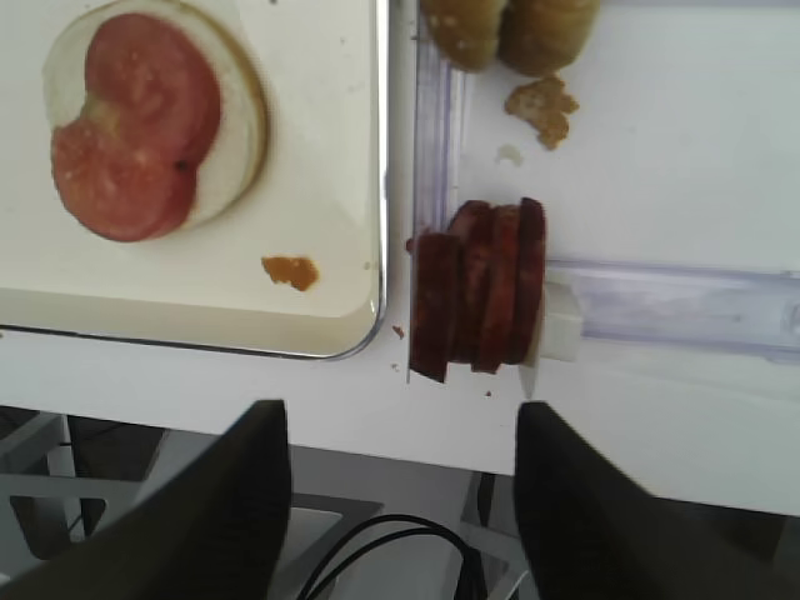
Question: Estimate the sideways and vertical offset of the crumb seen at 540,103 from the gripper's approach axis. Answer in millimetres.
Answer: 53 right and 52 up

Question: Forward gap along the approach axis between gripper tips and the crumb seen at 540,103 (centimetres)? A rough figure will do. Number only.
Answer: 14

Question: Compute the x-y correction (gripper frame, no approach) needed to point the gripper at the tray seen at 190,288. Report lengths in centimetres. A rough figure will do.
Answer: 10 left and 3 down

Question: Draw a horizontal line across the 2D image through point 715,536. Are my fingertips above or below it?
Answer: above

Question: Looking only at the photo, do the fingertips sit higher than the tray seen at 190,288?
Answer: no

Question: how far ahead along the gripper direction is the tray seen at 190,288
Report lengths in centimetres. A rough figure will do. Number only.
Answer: 16

